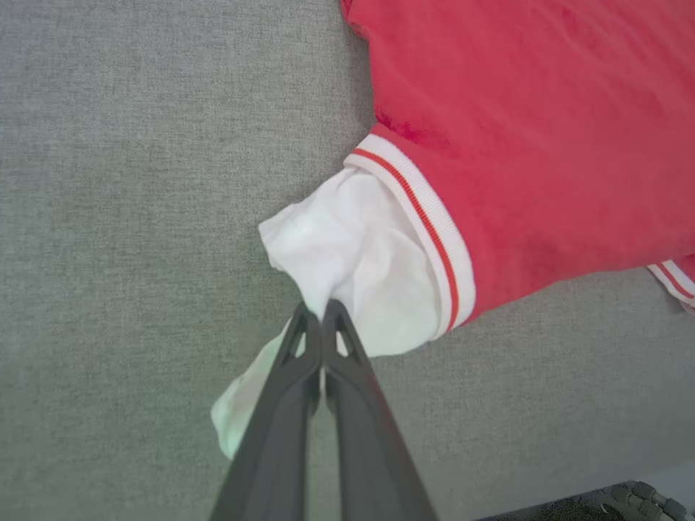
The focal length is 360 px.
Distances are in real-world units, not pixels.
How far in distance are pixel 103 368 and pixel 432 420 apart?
0.13 meters

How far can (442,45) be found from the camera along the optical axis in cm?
16.9

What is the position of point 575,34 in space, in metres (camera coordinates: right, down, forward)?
(0.128, -0.127, 0.196)

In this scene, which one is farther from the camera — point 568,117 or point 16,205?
point 568,117

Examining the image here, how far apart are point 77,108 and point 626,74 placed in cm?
28.1

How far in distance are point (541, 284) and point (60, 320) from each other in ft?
0.63

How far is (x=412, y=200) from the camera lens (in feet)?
0.42

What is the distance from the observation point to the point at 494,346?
16.5 centimetres

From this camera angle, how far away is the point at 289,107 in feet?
0.51

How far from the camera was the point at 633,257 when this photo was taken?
0.17 m

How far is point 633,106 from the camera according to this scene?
0.20 meters

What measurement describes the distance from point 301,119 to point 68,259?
0.11m

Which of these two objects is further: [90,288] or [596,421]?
[596,421]

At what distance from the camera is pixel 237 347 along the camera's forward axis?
13.8 centimetres

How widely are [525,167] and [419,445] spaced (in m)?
0.13

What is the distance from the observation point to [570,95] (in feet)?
0.61

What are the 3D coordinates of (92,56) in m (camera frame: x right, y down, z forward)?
(-0.109, -0.088, 0.139)

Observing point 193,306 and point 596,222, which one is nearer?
point 193,306

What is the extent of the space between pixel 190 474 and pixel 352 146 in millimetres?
149

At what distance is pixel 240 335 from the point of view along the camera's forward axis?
139 mm

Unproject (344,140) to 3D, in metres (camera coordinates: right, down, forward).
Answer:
(-0.002, -0.055, 0.159)
